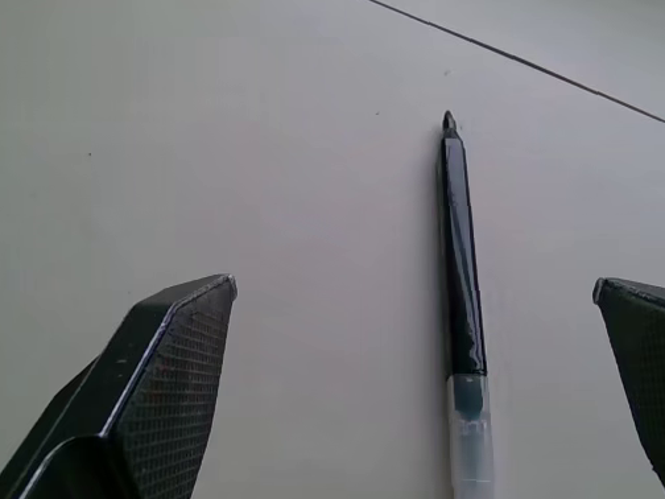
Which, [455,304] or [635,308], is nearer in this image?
[635,308]

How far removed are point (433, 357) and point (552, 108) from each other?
0.12 m

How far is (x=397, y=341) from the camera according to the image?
5.63 inches

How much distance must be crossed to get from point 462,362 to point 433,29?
15.3cm

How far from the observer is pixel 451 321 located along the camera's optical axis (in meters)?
0.14

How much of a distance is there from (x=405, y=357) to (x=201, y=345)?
0.232 feet

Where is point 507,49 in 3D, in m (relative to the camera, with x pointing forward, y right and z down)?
(0.216, 0.072, -0.083)

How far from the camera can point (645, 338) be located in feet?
0.27

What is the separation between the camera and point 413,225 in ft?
0.54

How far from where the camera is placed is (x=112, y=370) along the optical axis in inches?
2.54

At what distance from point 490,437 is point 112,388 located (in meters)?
0.10

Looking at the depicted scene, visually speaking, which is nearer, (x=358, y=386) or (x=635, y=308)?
(x=635, y=308)

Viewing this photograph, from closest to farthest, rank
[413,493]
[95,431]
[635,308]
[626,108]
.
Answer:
[95,431] → [635,308] → [413,493] → [626,108]

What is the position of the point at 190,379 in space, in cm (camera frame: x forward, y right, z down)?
(7.9, -2.2, 2.0)

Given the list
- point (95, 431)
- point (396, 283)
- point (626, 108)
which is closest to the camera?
point (95, 431)

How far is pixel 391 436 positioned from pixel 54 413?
0.284 feet

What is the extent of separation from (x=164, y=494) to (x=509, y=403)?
0.307 feet

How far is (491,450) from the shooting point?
0.12m

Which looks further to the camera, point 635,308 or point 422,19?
point 422,19

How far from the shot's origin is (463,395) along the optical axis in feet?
0.43

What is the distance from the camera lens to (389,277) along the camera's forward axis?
0.15m

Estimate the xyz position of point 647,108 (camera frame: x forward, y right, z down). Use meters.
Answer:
(0.199, 0.121, -0.054)

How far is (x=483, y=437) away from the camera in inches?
4.86
